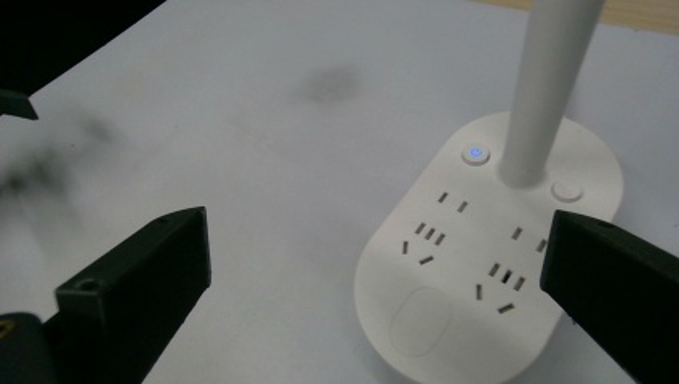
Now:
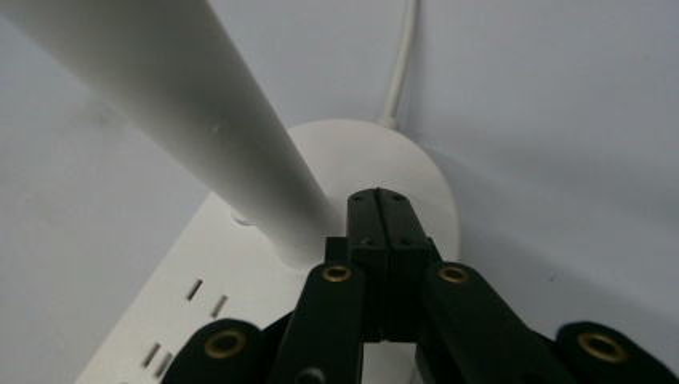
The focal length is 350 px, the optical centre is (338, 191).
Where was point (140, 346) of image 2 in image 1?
[412, 223]
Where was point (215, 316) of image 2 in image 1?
[461, 211]
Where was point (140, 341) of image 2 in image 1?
[410, 221]
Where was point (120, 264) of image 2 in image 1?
[352, 190]
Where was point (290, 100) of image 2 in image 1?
[473, 99]
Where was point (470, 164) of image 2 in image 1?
[614, 152]
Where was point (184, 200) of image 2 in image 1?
[397, 156]
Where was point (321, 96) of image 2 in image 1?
[497, 99]
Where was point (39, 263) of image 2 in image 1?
[287, 184]
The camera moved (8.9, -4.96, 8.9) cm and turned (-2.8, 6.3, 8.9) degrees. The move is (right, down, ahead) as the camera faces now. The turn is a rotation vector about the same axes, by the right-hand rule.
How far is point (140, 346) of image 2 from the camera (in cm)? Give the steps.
Same point in image 1: (412, 223)
Lens distortion: small
With the camera's turn undone = (412, 223) rotated by (2.8, -6.3, -8.9) degrees = (375, 197)
Parallax in x = 375 − 140 = 235 px
Pixels from centre = 375 − 338 = 37 px
Depth = (focal length × move right − pixels from centre × move ahead) ÷ parallax = (350 × 8.9 − 37 × 8.9) ÷ 235 = (3115 − 329.3) ÷ 235 = 2785.7 ÷ 235 = 11.9 cm
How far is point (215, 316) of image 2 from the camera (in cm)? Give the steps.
Same point in image 1: (461, 211)
Lens distortion: small
With the camera's turn undone = (461, 211) rotated by (2.8, -6.3, -8.9) degrees = (420, 178)
Parallax in x = 420 − 215 = 205 px
Pixels from centre = 420 − 338 = 82 px
Depth = (focal length × move right − pixels from centre × move ahead) ÷ parallax = (350 × 8.9 − 82 × 8.9) ÷ 205 = (3115 − 729.8) ÷ 205 = 2385.2 ÷ 205 = 11.6 cm
